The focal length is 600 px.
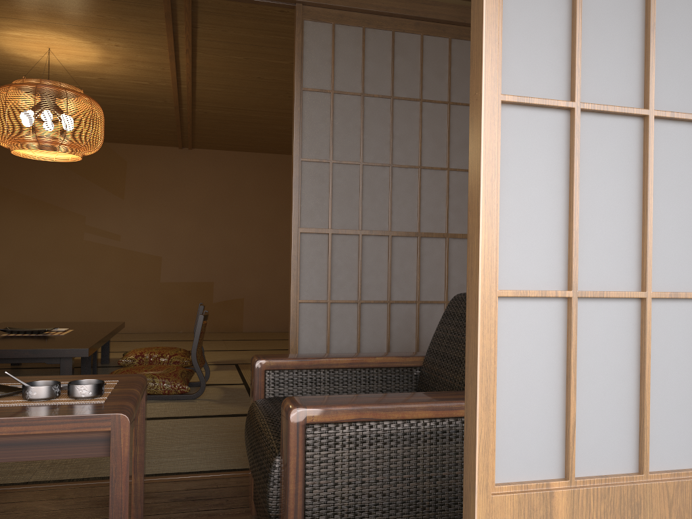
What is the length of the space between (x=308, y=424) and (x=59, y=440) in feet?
1.80

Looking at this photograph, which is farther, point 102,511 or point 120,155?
point 120,155

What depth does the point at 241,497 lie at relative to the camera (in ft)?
7.14

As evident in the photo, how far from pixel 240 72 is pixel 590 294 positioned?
463 centimetres

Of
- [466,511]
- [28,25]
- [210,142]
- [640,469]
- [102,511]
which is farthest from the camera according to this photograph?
[210,142]

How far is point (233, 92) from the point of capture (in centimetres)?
560

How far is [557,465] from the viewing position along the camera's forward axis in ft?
10.7

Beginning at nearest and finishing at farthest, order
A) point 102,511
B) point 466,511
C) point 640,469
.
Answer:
point 466,511
point 640,469
point 102,511

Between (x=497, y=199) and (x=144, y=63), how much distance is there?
184 inches

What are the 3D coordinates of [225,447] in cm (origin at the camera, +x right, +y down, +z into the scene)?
(-56, 82, 280)

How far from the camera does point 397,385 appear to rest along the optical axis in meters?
2.14

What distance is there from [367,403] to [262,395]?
30.0 inches

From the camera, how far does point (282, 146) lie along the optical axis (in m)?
7.89

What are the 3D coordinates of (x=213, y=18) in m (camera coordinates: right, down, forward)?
(-0.88, -1.68, 3.97)

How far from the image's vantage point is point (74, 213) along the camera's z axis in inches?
305

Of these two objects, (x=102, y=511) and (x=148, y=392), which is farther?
(x=148, y=392)

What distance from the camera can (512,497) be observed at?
2.85ft

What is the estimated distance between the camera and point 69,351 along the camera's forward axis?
3.51m

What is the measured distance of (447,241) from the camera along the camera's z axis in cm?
265

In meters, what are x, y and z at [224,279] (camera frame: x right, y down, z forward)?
(-1.68, 0.11, 8.23)

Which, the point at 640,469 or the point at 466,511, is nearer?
the point at 466,511

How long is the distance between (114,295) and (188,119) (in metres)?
2.74

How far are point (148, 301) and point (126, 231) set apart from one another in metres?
0.97
